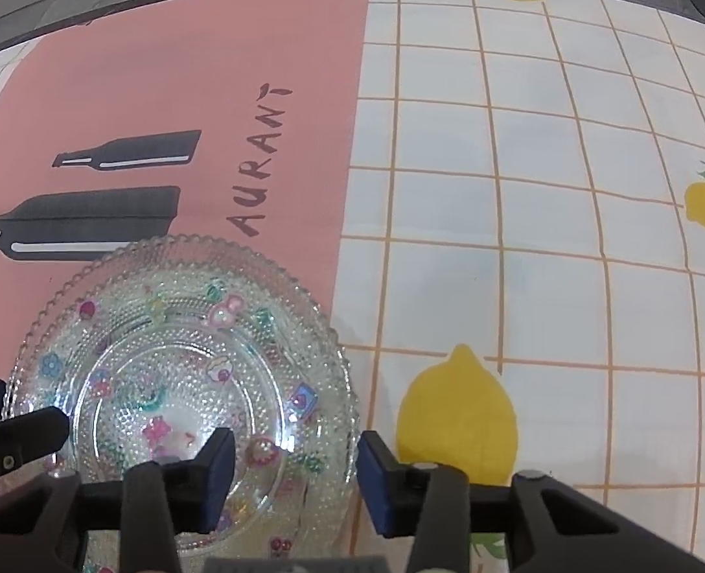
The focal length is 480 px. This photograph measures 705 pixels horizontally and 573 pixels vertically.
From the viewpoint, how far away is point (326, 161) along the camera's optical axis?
0.23 metres

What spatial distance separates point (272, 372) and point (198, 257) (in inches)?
2.27

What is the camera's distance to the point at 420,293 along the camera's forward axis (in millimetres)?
203

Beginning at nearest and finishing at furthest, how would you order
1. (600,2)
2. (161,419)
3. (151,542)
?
(151,542) → (161,419) → (600,2)

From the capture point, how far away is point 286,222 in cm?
22.1

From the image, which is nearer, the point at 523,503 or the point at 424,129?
the point at 523,503

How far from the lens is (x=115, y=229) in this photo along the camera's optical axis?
0.23 meters

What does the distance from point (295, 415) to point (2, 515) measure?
0.12 metres

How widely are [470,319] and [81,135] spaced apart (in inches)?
10.04

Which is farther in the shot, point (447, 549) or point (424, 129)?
point (424, 129)

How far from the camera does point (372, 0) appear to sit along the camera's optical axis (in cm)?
29.0

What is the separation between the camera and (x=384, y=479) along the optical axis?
9.8 cm

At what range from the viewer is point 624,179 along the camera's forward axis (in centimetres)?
21.9

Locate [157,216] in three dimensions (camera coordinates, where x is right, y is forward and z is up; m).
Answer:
(-0.097, 0.229, 0.037)

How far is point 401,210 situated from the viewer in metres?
0.22

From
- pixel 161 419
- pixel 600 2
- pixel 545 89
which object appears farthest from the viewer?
pixel 600 2

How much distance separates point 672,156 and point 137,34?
0.37 meters

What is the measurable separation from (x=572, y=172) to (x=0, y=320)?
1.026 ft

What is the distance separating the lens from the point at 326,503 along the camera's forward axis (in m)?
0.15

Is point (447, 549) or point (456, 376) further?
point (456, 376)

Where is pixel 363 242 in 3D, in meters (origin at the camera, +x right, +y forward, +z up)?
(0.005, 0.215, 0.020)

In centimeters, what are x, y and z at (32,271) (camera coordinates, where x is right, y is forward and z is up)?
(-17.5, 22.6, 1.2)
